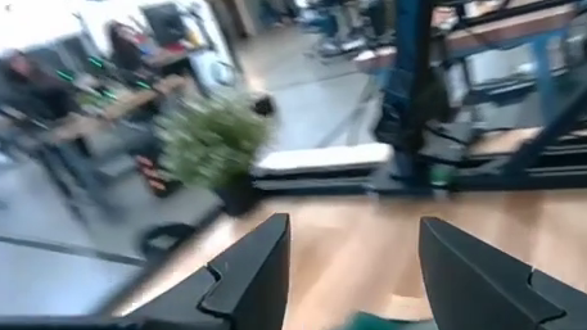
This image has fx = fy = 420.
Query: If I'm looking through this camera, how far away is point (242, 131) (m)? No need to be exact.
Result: Point (242, 131) sits about 0.69 m away.
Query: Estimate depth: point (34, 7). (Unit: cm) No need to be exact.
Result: It's 433 cm away.
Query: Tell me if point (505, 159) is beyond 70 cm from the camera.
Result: no
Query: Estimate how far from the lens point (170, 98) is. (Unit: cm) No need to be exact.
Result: Estimated at 396 cm.
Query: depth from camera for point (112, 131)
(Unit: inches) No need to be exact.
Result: The camera is 146 in from point (112, 131).
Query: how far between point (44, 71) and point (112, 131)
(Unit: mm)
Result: Around 812 mm.
